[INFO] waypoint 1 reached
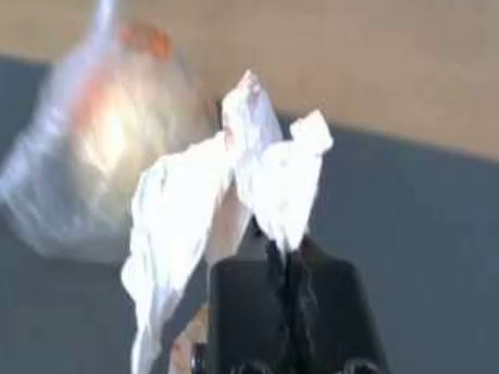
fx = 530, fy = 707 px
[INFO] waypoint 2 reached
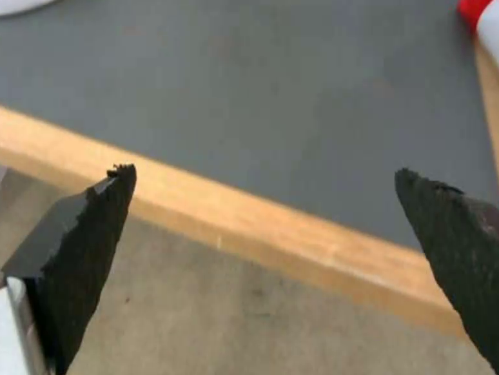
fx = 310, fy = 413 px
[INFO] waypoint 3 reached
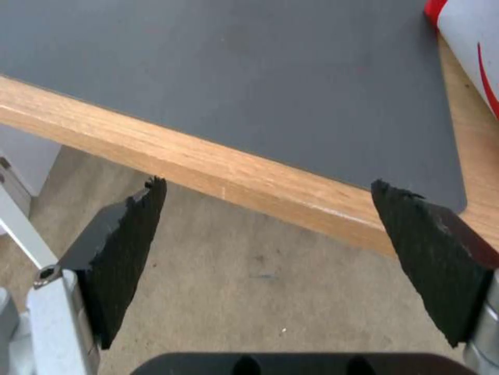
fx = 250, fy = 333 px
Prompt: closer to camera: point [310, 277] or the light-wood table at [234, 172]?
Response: the light-wood table at [234, 172]

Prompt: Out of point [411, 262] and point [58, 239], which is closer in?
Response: point [411, 262]

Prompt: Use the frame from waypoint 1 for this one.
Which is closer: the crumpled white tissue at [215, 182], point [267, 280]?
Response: point [267, 280]

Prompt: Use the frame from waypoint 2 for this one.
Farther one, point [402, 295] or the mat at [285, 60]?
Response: the mat at [285, 60]

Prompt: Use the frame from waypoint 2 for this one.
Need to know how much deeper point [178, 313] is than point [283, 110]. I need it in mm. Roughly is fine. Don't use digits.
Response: six hundred ninety-six millimetres

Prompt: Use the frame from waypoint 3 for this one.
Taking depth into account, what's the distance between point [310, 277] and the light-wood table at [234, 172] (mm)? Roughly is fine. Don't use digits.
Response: eight hundred twenty-seven millimetres

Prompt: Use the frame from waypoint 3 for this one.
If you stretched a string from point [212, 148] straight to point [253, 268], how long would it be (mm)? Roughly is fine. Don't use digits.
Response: eight hundred millimetres

